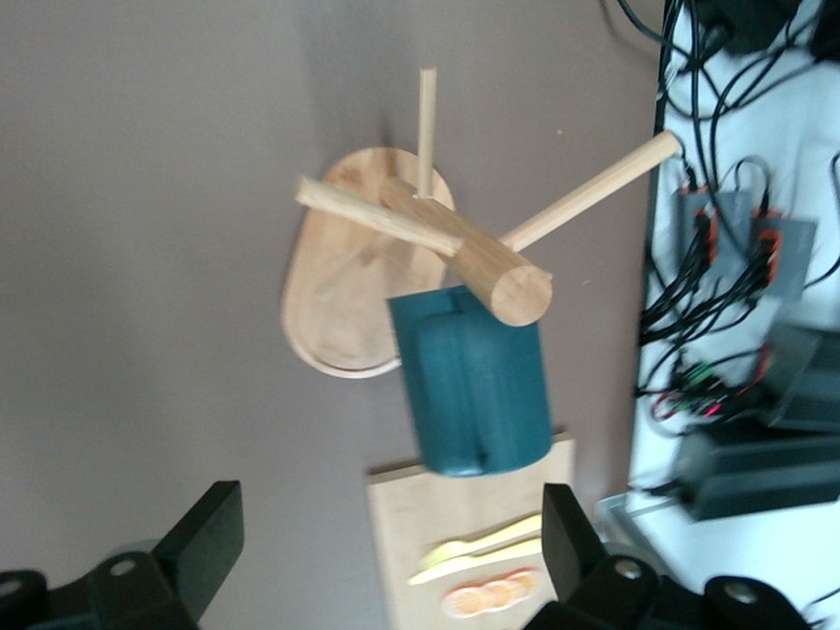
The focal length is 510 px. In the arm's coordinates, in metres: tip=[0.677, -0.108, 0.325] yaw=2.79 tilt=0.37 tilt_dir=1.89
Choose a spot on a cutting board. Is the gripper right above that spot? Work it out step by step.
Cutting board: pixel (421, 508)
Going straight down, the gripper lands at: (325, 263)
Offset right in the picture ≈ 0.082 m
Offset up in the picture ≈ -0.294 m
Picture right, in the arm's axes = (cos(yaw), sin(yaw)) = (cos(2.79), sin(2.79)) = (-0.939, 0.344)
Picture up, in the arm's axes = (-sin(yaw), cos(yaw)) = (-0.344, -0.939)
Move = offset right × picture right + offset up × picture up = 0.082 × (-0.939, 0.344) + (-0.294) × (-0.344, -0.939) = (0.024, 0.304) m
Goal = tip + move = (0.677, -0.108) + (0.024, 0.304) = (0.701, 0.196) m
Distance to move = √(0.024² + 0.304²) = 0.305 m
Lined up (within 0.02 m)? 0.305 ≥ 0.02, so no
